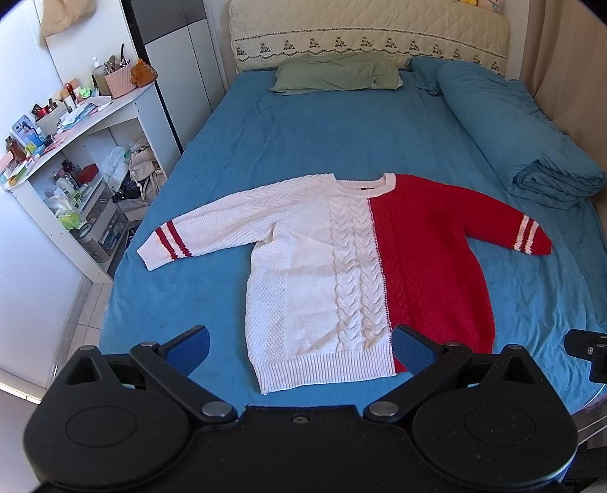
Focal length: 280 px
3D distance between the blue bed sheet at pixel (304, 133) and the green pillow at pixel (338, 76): 54 centimetres
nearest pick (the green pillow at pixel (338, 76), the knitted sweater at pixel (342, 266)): the knitted sweater
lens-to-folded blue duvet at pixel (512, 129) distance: 68 centimetres
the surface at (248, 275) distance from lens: 63 centimetres
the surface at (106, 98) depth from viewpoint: 83 centimetres
